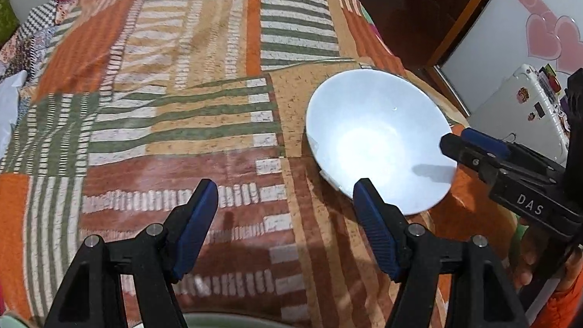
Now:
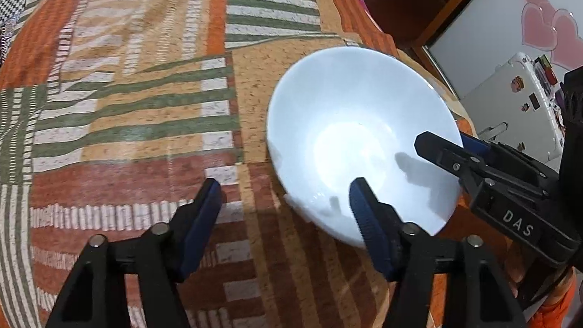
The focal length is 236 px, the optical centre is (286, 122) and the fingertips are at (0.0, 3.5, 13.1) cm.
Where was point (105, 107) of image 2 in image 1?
[164, 114]
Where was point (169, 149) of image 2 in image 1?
[226, 146]
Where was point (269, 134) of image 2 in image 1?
[308, 131]
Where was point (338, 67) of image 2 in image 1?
[357, 86]
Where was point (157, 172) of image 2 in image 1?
[215, 163]
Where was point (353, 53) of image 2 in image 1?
[367, 75]
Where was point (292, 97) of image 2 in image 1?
[322, 107]
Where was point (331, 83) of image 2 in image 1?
[352, 98]
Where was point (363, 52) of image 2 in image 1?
[376, 74]
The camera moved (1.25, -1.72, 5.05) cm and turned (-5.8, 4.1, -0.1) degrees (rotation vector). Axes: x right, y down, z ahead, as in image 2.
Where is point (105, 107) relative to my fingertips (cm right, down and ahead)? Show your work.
In image 1: (164, 114)
Lens distortion: too large to triangulate
Depth by eye ~ 14.8 cm
Right of the camera ~ -14.6 cm
Down from the camera ~ -1.1 cm
From the fingertips = (right, down, depth) - fingertips = (-14.6, -1.1, 14.8) - (0.0, 3.5, 13.1) = (-14.6, -4.6, 1.7) cm
Would the fingertips close on that exact spot? no
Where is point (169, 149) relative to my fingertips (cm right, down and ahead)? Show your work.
In image 1: (226, 146)
Lens distortion: too large to triangulate
Depth by eye ~ 14.2 cm
Right of the camera ~ -7.7 cm
Down from the camera ~ 1.8 cm
From the fingertips = (right, down, depth) - fingertips = (-7.7, 1.8, 14.2) - (0.0, 3.5, 13.1) = (-7.7, -1.7, 1.1) cm
Would the fingertips close on that exact spot? no
